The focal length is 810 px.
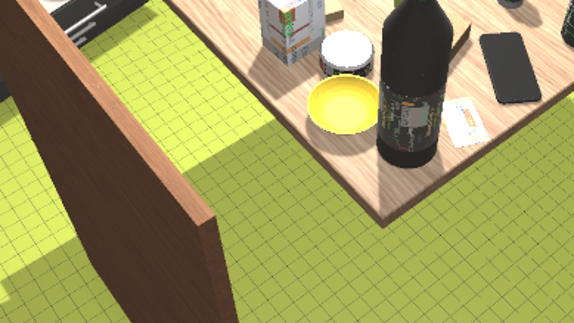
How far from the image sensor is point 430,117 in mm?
1051

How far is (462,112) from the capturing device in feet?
3.900

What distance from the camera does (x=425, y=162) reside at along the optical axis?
1137mm

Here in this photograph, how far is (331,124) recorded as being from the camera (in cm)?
118.5

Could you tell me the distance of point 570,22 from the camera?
122.2cm
